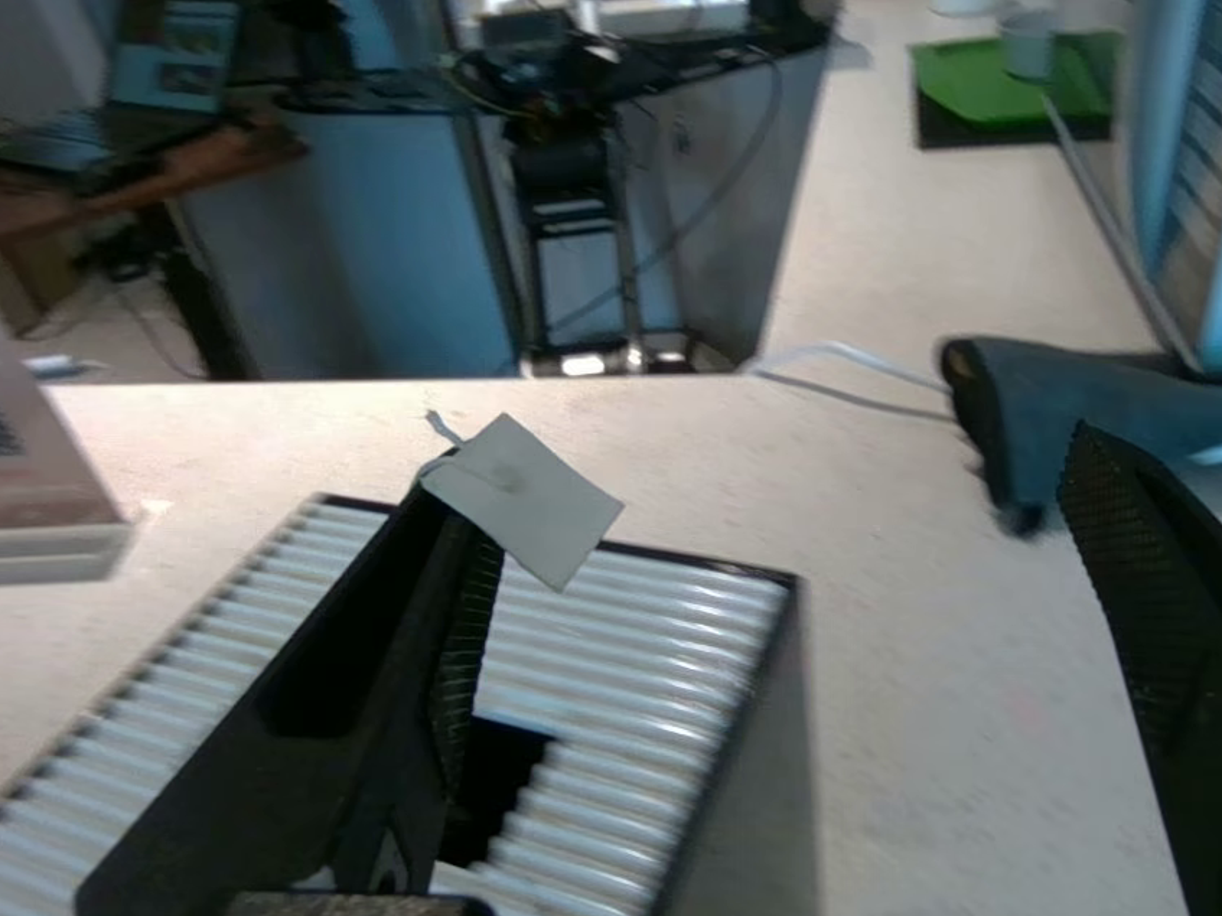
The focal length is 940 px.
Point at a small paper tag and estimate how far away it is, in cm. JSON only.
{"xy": [504, 481], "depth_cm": 10.9}
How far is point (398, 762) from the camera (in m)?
0.081
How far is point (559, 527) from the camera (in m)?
0.109
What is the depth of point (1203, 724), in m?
0.087
